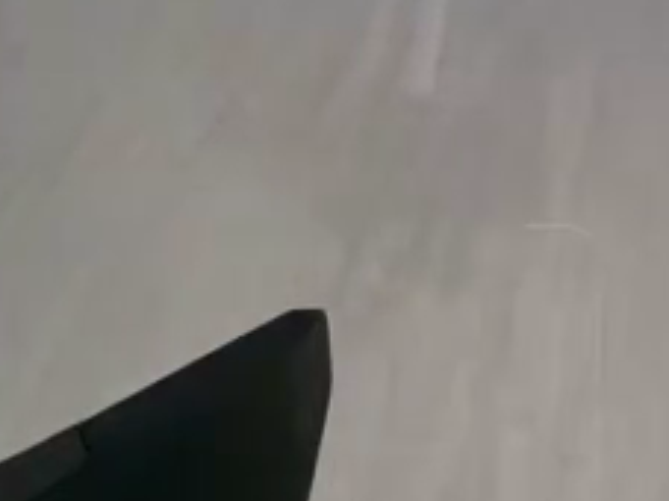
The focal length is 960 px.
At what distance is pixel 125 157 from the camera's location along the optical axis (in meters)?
0.191

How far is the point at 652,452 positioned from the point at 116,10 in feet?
0.492

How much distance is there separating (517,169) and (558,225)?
0.014 meters

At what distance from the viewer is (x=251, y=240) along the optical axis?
0.171m

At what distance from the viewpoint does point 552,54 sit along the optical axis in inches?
6.79

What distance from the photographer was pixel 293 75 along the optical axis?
190 mm

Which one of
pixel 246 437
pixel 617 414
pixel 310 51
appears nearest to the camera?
pixel 246 437

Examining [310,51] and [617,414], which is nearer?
[617,414]

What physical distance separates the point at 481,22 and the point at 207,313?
7.5 centimetres

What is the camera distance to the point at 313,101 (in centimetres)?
18.4

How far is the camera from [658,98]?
16.0cm

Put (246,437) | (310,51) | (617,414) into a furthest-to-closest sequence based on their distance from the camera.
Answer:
1. (310,51)
2. (617,414)
3. (246,437)

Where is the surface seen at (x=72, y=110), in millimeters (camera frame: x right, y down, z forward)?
(-52, -29, 203)

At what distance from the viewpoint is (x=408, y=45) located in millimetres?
185

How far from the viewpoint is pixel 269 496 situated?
9.4 cm

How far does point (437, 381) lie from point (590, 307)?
2.6 cm

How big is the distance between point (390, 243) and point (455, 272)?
1.3 cm

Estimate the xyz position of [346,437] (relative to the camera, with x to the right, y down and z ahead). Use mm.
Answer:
(2, 28, 145)

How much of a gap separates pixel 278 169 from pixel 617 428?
7.8 cm

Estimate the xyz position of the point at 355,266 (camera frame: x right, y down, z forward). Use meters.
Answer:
(0.004, 0.003, 0.161)

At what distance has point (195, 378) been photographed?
9.1 cm

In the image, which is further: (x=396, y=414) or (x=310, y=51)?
(x=310, y=51)
